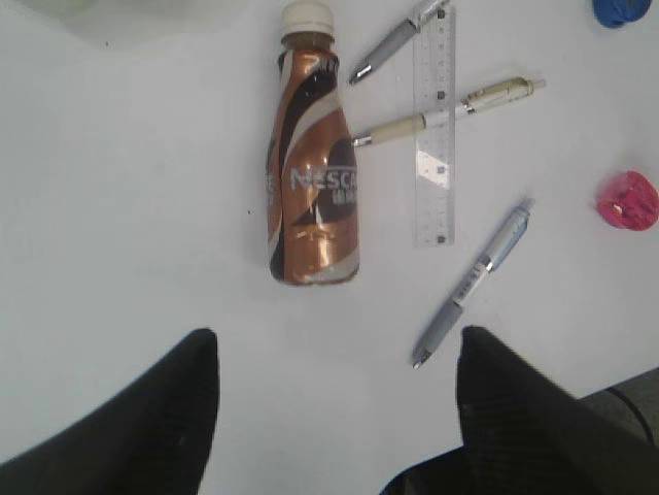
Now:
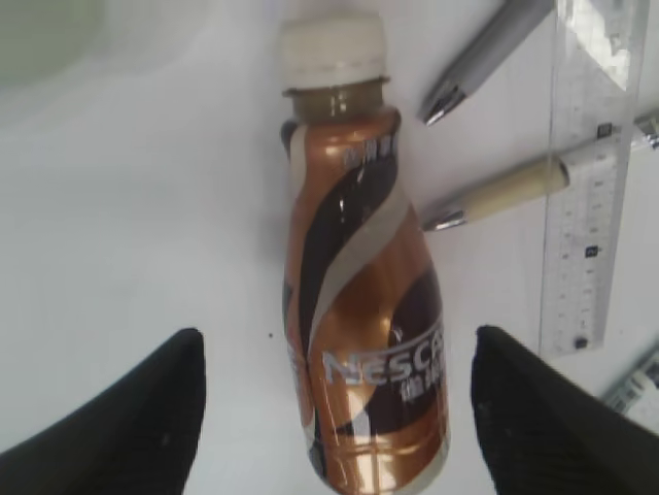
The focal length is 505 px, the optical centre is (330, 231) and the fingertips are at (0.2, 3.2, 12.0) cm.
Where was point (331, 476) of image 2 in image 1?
[287, 268]
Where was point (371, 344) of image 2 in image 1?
[317, 163]
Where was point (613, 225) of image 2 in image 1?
[450, 153]
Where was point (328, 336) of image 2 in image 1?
[295, 159]
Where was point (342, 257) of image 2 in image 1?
[306, 115]
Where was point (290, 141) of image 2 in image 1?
[284, 60]
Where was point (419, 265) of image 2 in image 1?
[344, 134]
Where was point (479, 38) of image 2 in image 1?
[379, 45]
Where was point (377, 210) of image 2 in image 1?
[325, 96]
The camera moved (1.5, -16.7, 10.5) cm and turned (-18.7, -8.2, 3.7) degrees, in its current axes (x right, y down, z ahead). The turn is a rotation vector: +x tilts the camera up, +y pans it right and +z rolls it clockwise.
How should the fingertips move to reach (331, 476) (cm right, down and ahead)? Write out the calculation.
In image 1: (287, 268)
Lens distortion: small
Without the rotation = (287, 268) rotated by (18.7, 8.2, -3.7) degrees = (357, 101)
Parallax in y = 101 - 476 = -375 px
Pixels from centre = 101 - 231 = -130 px
Depth = (focal length * move down - pixels from centre * move ahead) / parallax = (505 * (-16.7) - (-130) * 10.5) / (-375) = (-8433.5 - (-1365)) / (-375) = -7068.5 / (-375) = 18.8 cm
Right of the camera = (x - centre x) * depth / focal length = (331 - 330) * 18.8 / 505 = 0.0 cm
Down from the camera = (y - centre y) * depth / focal length = (476 - 231) * 18.8 / 505 = 9.1 cm
Offset = (right, down, depth) - fingertips = (0.0, 9.1, 18.8) - (0.2, 3.2, 12.0) = (-0.2, 5.9, 6.8) cm
If I closed now, would that point be between the fingertips? no
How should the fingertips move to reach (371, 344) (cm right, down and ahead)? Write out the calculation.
In image 1: (317, 163)
Lens distortion: small
Without the rotation = (317, 163) rotated by (18.7, 8.2, -3.7) degrees = (382, -22)
Parallax in y = -22 - 344 = -366 px
Pixels from centre = -22 - 231 = -253 px
Depth = (focal length * move down - pixels from centre * move ahead) / parallax = (505 * (-16.7) - (-253) * 10.5) / (-366) = (-8433.5 - (-2656.5)) / (-366) = -5777 / (-366) = 15.8 cm
Right of the camera = (x - centre x) * depth / focal length = (371 - 330) * 15.8 / 505 = 1.3 cm
Down from the camera = (y - centre y) * depth / focal length = (344 - 231) * 15.8 / 505 = 3.5 cm
Offset = (right, down, depth) - fingertips = (1.3, 3.5, 15.8) - (0.2, 3.2, 12.0) = (1.1, 0.3, 3.8) cm
If I closed now, would that point be between the fingertips? no
